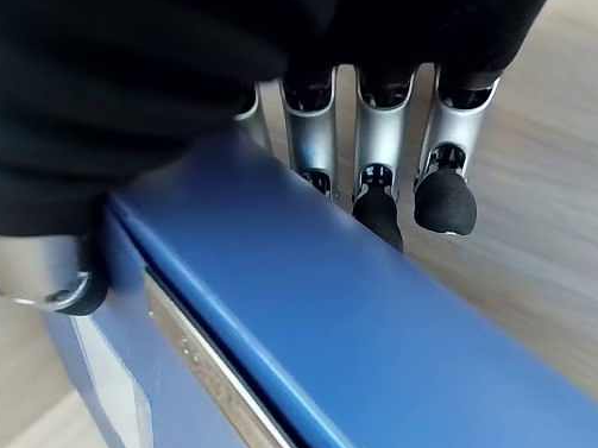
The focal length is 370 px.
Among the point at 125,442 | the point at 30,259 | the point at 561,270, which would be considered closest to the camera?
the point at 30,259

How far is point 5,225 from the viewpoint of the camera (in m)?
0.071

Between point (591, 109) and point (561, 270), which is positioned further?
point (561, 270)

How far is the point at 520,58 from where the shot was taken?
0.125m

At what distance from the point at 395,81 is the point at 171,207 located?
0.072 meters

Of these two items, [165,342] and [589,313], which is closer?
[165,342]

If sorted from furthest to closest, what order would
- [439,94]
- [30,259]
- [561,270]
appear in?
[561,270] → [439,94] → [30,259]

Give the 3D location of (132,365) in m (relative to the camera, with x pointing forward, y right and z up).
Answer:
(0.112, -0.051, -0.043)

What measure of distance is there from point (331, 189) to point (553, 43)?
0.080m

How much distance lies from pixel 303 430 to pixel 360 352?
0.016 m

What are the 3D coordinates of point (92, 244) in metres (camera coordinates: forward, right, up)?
(0.089, -0.049, -0.005)

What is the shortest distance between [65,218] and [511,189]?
0.466 ft

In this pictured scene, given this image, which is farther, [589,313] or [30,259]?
[589,313]

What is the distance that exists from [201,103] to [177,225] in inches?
1.03

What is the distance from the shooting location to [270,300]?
0.226 ft

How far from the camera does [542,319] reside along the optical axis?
153 millimetres

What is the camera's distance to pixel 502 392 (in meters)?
0.067

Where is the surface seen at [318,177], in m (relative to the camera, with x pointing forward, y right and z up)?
(0.138, 0.007, 0.017)

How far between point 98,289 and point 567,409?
10.9 centimetres

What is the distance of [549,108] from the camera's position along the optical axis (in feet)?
0.408

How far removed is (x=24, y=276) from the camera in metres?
0.080

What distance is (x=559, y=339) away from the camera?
0.152 meters

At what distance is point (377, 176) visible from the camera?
13.7cm
